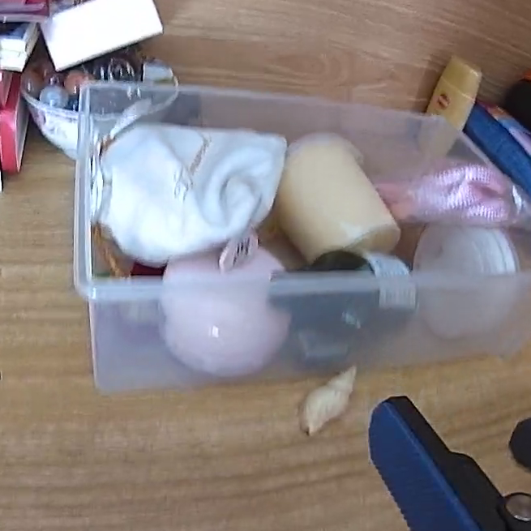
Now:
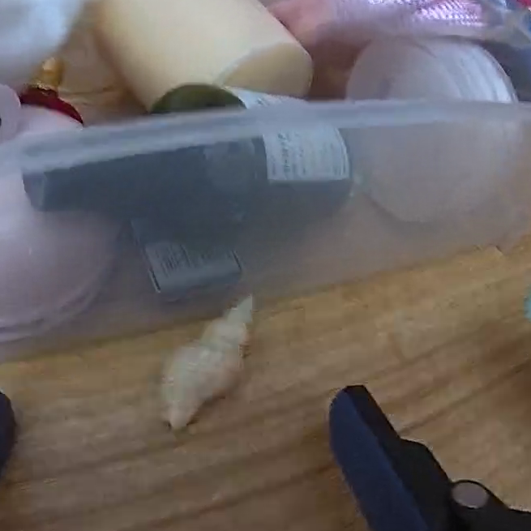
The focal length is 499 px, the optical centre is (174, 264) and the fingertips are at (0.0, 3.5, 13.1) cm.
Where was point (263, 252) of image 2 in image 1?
[363, 343]
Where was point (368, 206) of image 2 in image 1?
[422, 325]
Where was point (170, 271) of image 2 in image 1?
[312, 348]
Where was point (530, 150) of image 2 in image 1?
[521, 298]
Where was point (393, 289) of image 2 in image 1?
[431, 375]
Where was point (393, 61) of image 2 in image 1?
[446, 236]
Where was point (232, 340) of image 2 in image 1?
[344, 389]
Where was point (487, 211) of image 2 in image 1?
[493, 334]
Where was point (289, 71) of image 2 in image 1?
[388, 237]
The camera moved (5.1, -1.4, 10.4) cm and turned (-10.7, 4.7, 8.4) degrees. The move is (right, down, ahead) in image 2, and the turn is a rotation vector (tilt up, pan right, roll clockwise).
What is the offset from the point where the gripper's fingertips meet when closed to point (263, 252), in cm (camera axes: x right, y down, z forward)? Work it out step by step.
In image 1: (363, 343)
Lens distortion: too large to triangulate
Estimated depth: about 12.5 cm
Right of the camera = (x - centre x) * depth / focal length = (263 - 174) * 12.5 / 499 = 2.2 cm
Down from the camera = (y - centre y) * depth / focal length = (252 - 264) * 12.5 / 499 = -0.3 cm
From the fingertips = (right, down, depth) - fingertips = (2.2, -0.3, 12.5) - (0.0, 3.5, 13.1) = (2.2, -3.8, -0.6) cm
Between the fingers? no
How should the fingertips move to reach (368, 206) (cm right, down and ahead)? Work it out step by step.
In image 1: (422, 325)
Lens distortion: too large to triangulate
Estimated depth: about 12.0 cm
Right of the camera: about 5.0 cm
Down from the camera: about -1.5 cm
From the fingertips = (right, down, depth) - fingertips = (5.0, -1.5, 12.0) - (0.0, 3.5, 13.1) = (5.0, -5.0, -1.1) cm
Between the fingers? no
